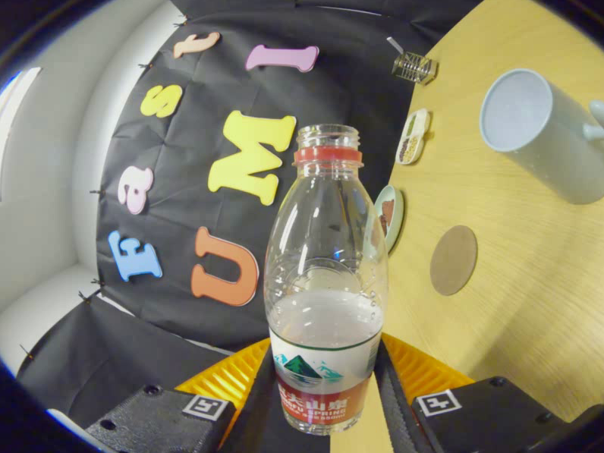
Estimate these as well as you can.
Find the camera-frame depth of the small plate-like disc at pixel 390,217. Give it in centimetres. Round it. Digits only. 54
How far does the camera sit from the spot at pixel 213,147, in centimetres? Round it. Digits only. 88
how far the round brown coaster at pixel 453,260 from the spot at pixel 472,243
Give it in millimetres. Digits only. 46
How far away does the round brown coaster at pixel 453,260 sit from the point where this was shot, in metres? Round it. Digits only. 0.30
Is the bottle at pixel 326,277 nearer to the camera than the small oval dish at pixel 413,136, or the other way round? bottle
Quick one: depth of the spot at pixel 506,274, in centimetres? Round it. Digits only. 19
